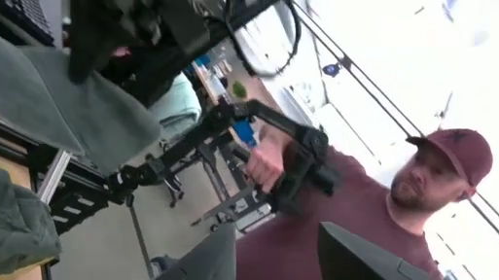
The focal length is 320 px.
- Relative to the TCP, is the hanging hat seen at (45,87) off to the right?
- no
